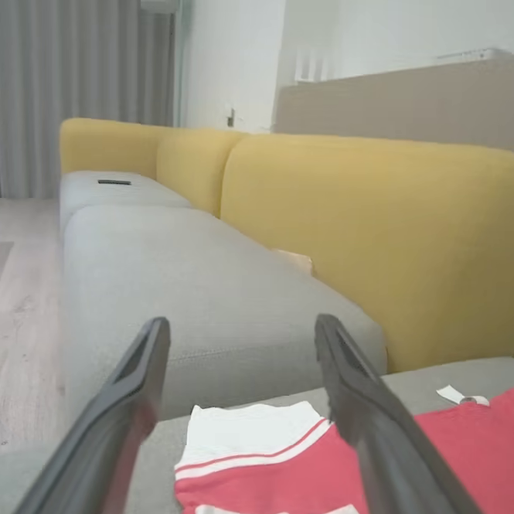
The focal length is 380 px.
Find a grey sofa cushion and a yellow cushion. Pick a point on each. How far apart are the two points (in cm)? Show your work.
Grey sofa cushion: at (158, 260), depth ≈ 83.3 cm
Yellow cushion: at (423, 221), depth ≈ 69.8 cm
Difference in the image plane ≈ 52.2 cm
Depth difference = 83.3 - 69.8 = 13.5 cm
Straight-line distance = √(difference in the image plane² + depth difference²) = √(52.2² + 13.5²) = 53.9 cm
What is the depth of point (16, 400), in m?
0.90
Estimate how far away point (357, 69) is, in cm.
152.9
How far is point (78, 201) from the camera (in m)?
1.52
